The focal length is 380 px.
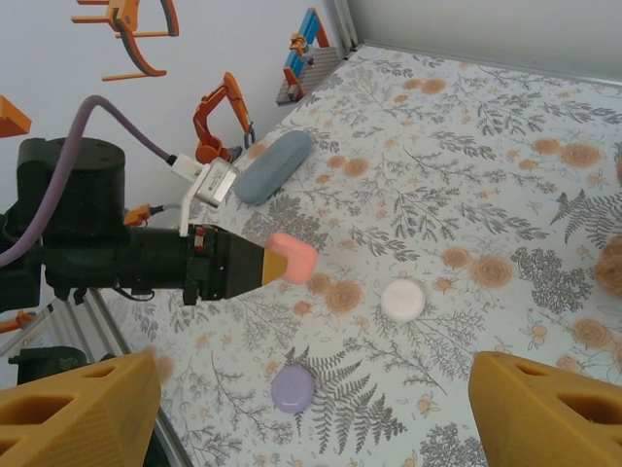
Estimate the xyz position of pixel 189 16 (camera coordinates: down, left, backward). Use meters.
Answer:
(-0.363, 0.206, -0.637)

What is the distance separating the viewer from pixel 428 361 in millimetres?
398

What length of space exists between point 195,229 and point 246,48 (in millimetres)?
521

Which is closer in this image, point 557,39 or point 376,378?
point 376,378

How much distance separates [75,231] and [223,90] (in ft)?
1.708

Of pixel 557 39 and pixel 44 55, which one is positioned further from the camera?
pixel 557 39

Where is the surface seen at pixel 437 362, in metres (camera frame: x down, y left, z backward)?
(0.134, -0.130, -0.394)

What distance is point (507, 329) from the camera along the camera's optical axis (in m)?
0.387

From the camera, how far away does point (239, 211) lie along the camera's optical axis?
25.33 inches

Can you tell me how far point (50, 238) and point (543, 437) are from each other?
0.329 meters

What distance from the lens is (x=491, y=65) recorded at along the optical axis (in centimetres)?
62.3

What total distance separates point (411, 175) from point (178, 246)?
1.153 feet

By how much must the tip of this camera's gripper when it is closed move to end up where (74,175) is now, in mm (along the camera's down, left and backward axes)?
(-75, 170, -178)

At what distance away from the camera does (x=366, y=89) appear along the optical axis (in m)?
0.711

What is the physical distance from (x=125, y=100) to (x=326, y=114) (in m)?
0.345

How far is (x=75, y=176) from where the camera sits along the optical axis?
0.891 feet

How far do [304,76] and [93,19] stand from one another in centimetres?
41.9

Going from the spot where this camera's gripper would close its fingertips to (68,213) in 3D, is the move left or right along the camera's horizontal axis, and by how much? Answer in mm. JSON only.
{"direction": "left", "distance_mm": 181}

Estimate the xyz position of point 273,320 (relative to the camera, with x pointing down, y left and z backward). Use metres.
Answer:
(0.113, 0.050, -0.495)

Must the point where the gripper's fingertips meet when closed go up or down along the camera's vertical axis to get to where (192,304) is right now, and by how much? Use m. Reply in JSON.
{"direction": "down", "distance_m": 0.026}

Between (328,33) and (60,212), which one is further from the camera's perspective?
(328,33)

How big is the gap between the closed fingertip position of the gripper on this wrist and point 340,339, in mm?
367

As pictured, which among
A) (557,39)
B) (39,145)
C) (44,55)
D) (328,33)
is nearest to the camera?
(39,145)

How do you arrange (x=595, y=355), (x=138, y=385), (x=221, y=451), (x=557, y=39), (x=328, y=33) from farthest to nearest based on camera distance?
(x=328, y=33), (x=557, y=39), (x=221, y=451), (x=595, y=355), (x=138, y=385)

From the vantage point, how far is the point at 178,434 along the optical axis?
1.482 ft

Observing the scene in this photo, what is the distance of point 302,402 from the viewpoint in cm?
40.6

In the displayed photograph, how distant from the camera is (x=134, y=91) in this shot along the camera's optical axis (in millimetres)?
633
